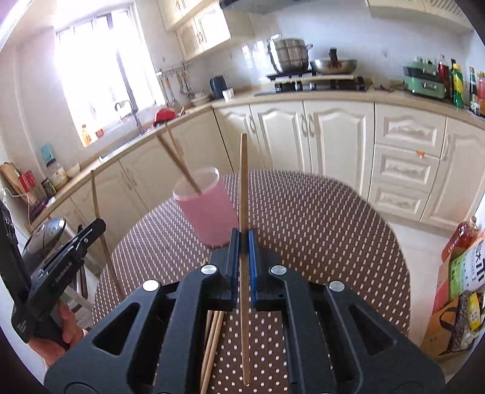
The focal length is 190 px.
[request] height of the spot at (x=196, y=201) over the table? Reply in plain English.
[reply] It's 0.100 m up.
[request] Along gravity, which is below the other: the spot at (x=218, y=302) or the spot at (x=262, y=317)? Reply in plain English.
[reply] It's the spot at (x=262, y=317).
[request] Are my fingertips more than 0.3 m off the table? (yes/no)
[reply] no
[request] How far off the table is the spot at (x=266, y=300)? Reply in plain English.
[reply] It's 0.168 m up.
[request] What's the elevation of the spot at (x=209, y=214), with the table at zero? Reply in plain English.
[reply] It's 0.069 m up.
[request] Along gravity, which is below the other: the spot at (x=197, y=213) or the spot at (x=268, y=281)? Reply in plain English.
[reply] The spot at (x=197, y=213) is lower.
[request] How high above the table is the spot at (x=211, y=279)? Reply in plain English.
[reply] Its height is 0.173 m.
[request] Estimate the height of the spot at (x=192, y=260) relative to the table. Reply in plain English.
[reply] It's 0.000 m up.
